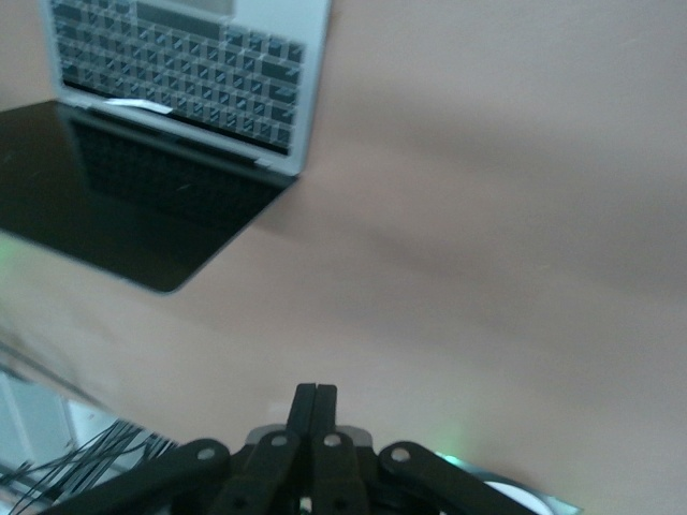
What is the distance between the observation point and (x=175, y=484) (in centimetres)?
9.8

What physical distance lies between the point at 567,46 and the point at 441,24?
0.10 meters

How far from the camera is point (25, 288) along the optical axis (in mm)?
659

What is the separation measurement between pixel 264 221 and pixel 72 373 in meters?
0.55

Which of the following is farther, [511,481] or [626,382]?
[511,481]

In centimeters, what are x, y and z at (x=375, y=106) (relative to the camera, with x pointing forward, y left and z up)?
(37.1, -2.6, 13.6)

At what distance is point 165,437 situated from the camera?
749 mm

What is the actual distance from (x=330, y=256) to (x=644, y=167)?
29.7cm

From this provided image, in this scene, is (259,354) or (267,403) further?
(267,403)

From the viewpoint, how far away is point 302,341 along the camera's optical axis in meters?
0.53

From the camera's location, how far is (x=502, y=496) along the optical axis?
0.309ft

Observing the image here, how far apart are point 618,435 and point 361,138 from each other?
0.43m

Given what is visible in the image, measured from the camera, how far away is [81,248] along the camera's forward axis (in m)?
0.28

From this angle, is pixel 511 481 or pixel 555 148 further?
pixel 511 481

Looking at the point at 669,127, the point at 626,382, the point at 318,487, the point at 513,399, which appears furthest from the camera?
the point at 513,399

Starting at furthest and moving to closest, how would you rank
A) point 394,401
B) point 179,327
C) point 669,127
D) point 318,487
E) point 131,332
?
1. point 131,332
2. point 179,327
3. point 394,401
4. point 669,127
5. point 318,487

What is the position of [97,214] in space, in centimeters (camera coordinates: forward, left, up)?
(31.8, 19.2, 3.5)

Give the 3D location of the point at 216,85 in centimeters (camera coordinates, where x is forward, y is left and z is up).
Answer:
(39.6, 12.4, 16.7)

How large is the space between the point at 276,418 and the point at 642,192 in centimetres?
54.1

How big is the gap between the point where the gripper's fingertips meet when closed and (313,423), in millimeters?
35

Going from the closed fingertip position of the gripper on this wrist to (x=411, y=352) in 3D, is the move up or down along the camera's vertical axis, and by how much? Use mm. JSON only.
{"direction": "down", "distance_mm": 50}

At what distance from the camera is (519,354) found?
44.9 centimetres

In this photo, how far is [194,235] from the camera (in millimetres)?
313

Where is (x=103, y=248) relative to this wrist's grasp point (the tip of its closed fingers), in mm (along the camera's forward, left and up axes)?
(123, 158, 67)

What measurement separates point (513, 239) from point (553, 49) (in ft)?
0.53

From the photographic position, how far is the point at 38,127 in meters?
0.41

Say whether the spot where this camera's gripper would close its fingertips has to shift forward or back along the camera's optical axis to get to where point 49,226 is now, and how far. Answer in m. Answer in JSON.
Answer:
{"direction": "forward", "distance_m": 0.133}
